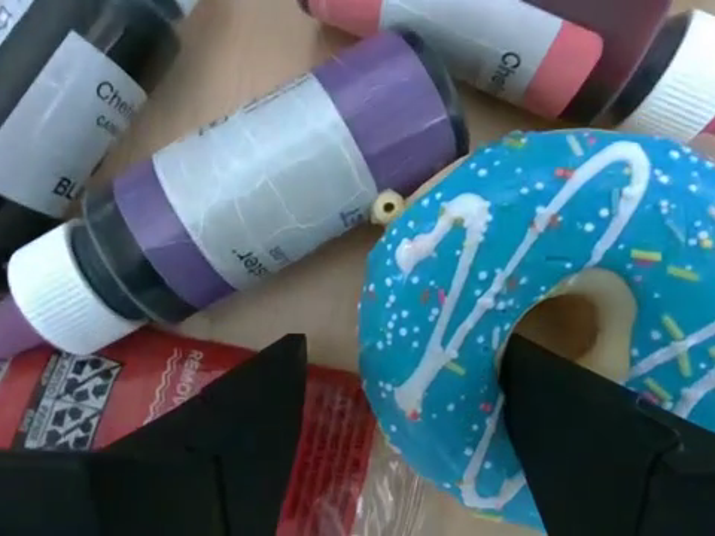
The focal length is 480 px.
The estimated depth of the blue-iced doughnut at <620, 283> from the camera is 8.7 cm.
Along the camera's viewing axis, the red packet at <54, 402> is 11.2 cm out.
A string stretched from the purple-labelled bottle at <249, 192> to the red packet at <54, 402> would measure 7.0 cm.
